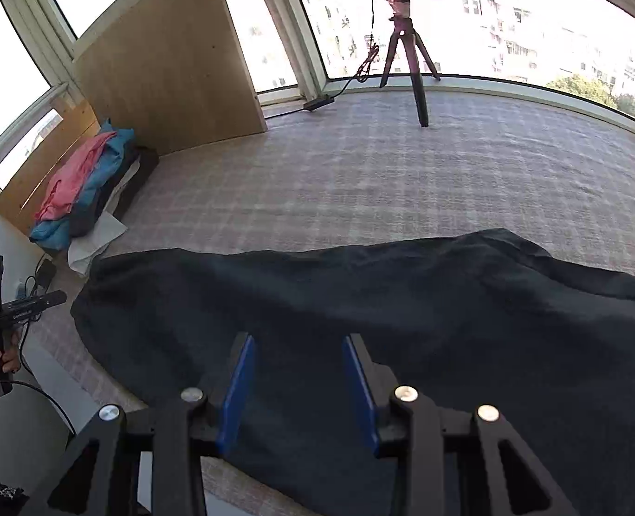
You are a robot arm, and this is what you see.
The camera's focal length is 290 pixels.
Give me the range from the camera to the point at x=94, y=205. Looking through the camera, the point at x=94, y=205 is about 0.422m away.
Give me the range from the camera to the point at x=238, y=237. Looking through the camera, the point at x=238, y=237 is about 0.376m away.
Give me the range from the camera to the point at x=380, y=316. Looking through the camera, the point at x=380, y=316 is about 0.246m away.
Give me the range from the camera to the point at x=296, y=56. Looking through the camera, the point at x=296, y=56 is about 0.459m away.
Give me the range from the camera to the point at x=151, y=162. Looking through the camera, the point at x=151, y=162 is about 0.581m away.
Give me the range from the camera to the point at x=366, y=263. Looking through the camera, the point at x=366, y=263 is about 0.285m away.
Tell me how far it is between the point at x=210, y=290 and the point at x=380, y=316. Measured in 3D, the distance from the point at x=210, y=290 to the point at x=380, y=316 is 0.196m.
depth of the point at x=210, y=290 Relative to the camera, the point at x=210, y=290 sits at a depth of 0.320m.
